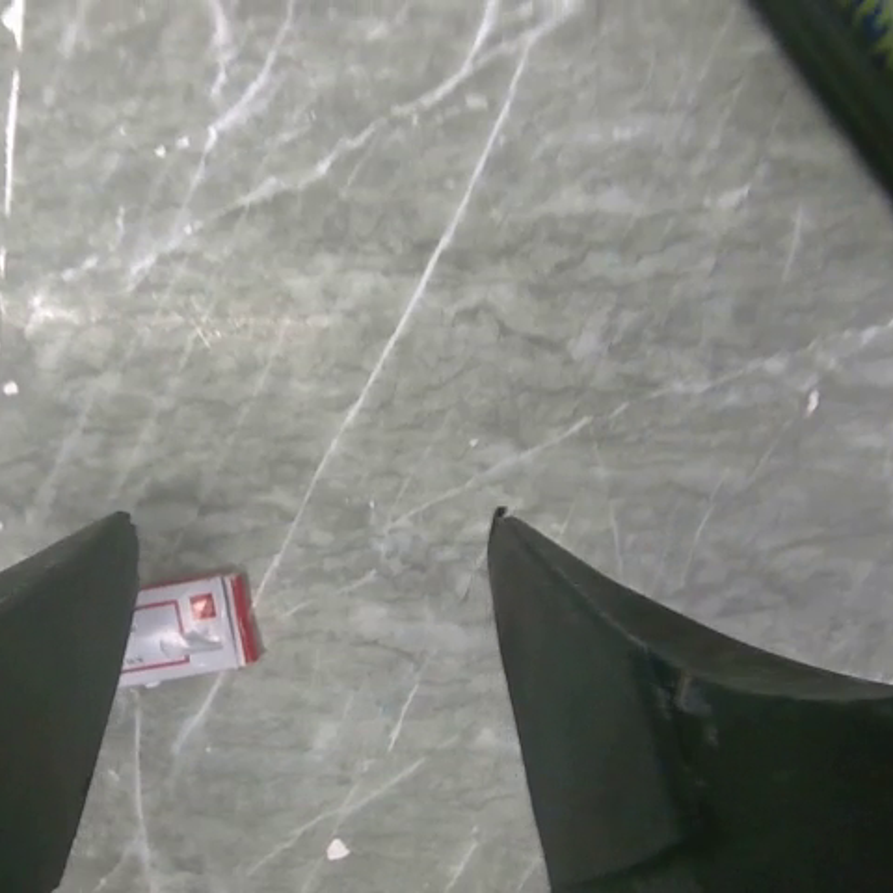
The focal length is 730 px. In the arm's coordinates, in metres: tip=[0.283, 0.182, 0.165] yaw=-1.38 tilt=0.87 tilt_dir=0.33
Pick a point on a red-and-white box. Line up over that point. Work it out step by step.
Red-and-white box: pixel (194, 627)
Spot straight below the gripper: (388, 483)
Error right in the picture: about -0.079 m
Error up in the picture: about -0.059 m
Picture right, in the arm's axes = (cos(yaw), sin(yaw)) = (cos(-1.38), sin(-1.38)) = (0.190, -0.982)
Picture up, in the arm's axes = (-sin(yaw), cos(yaw)) = (0.982, 0.190)
Move = error right * picture right + error up * picture up = -0.079 * (0.190, -0.982) + (-0.059) * (0.982, 0.190) = (-0.073, 0.066) m
New position = tip + move = (0.283, 0.182) + (-0.073, 0.066) = (0.210, 0.248) m
Distance to move = sqrt((-0.073)^2 + 0.066^2) = 0.098 m
Lined up before the move (within 0.02 m)? 0.098 >= 0.02, so no
